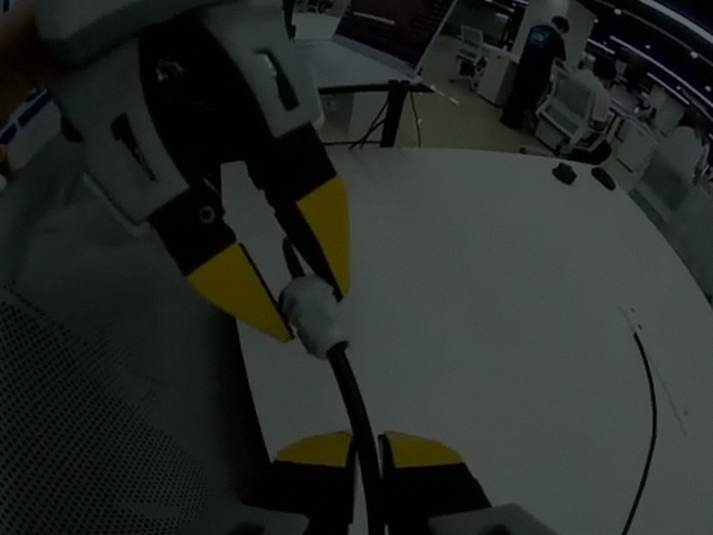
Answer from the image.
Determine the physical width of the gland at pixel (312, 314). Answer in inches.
0.7 inches
